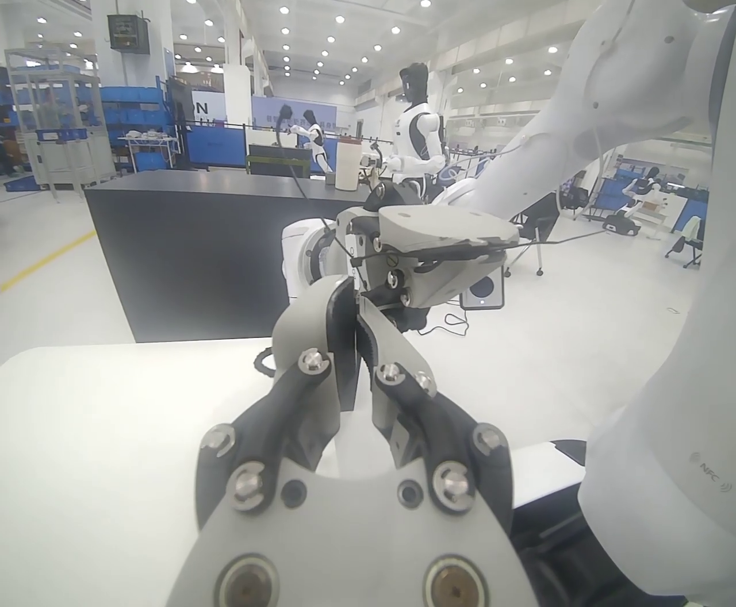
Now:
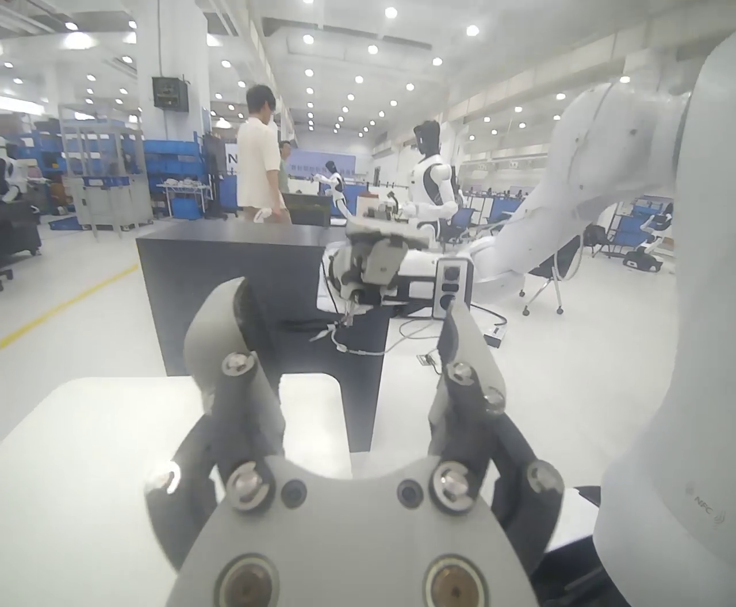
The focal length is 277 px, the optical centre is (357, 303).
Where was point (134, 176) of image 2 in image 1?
[92, 128]
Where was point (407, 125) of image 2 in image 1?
[392, 72]
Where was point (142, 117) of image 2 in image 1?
[99, 62]
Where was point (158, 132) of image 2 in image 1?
[117, 78]
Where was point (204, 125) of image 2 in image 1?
[167, 68]
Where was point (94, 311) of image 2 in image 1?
[58, 277]
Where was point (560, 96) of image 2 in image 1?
[553, 49]
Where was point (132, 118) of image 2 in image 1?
[88, 64]
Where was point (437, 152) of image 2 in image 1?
[424, 100]
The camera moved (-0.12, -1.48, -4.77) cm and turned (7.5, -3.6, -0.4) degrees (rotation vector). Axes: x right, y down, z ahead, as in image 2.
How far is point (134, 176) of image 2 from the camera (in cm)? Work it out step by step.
Match in image 1: (92, 128)
Lens distortion: too large to triangulate
Depth ≈ 468.9 cm
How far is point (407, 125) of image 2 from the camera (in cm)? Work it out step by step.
Match in image 1: (392, 72)
Lens distortion: too large to triangulate
Depth ≈ 698.0 cm
